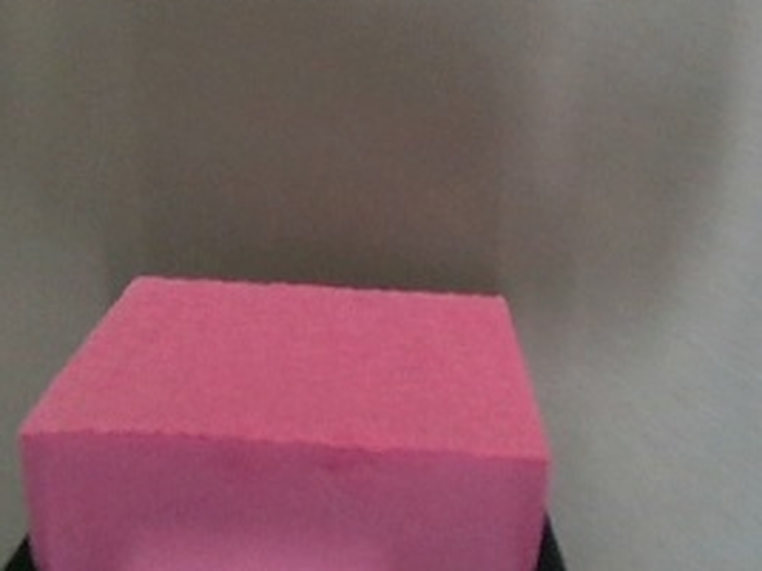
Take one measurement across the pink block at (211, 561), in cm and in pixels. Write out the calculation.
True size: about 5.9 cm
Endpoints: (38, 561), (533, 561)
Size in pixels = 533 - 38 = 495 px
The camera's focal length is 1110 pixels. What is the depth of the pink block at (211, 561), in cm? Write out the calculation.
Distance = focal length * true size / size in pixels = 1110 * 5.9 / 495 = 13.2 cm
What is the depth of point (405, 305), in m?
0.173
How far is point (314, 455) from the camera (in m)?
0.123
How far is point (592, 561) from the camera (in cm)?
19.1
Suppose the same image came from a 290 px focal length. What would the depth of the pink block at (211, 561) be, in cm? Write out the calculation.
Distance = focal length * true size / size in pixels = 290 * 5.9 / 495 = 3.5 cm
